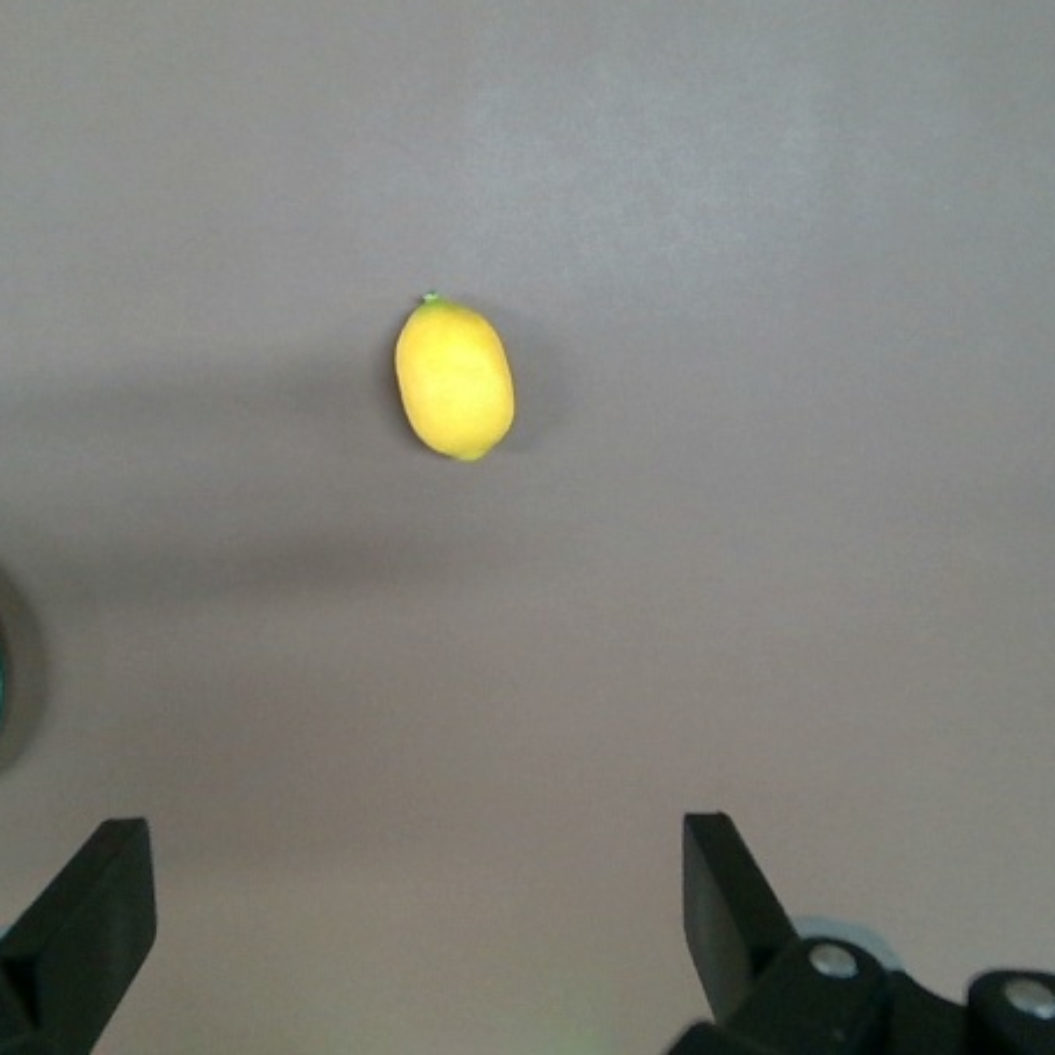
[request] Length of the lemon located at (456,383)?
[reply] That's around 8.9 centimeters.
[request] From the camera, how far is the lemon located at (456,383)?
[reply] Roughly 48.2 centimeters.
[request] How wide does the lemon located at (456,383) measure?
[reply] roughly 6.0 centimeters
